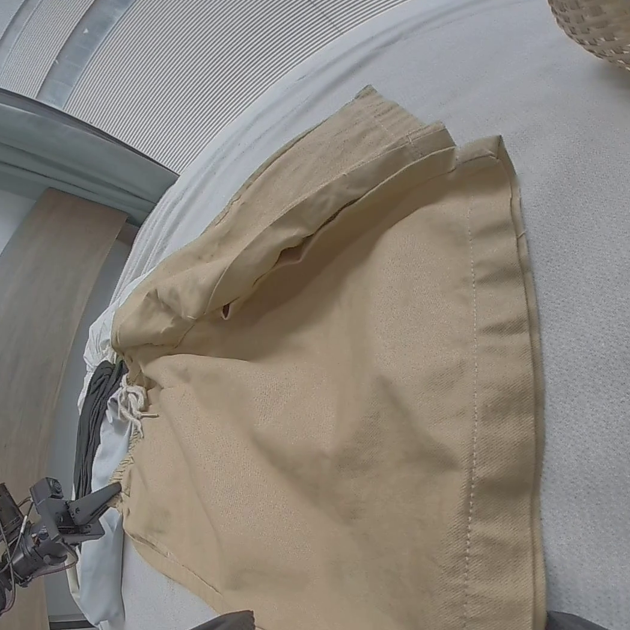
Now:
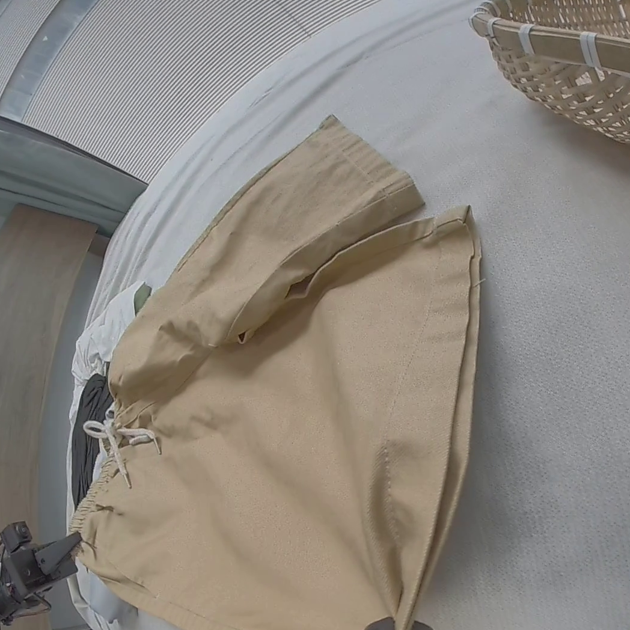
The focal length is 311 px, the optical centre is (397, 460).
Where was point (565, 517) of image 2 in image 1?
out of view
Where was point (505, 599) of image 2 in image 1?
out of view
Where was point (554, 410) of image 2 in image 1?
out of view
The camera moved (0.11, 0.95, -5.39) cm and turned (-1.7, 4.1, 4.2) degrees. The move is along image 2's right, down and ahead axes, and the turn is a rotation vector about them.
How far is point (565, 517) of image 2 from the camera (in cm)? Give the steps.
In image 1: out of view, so can't triangulate
Depth ≈ 12.9 cm
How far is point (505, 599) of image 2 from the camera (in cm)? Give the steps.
In image 1: out of view, so can't triangulate
Depth ≈ 13.9 cm
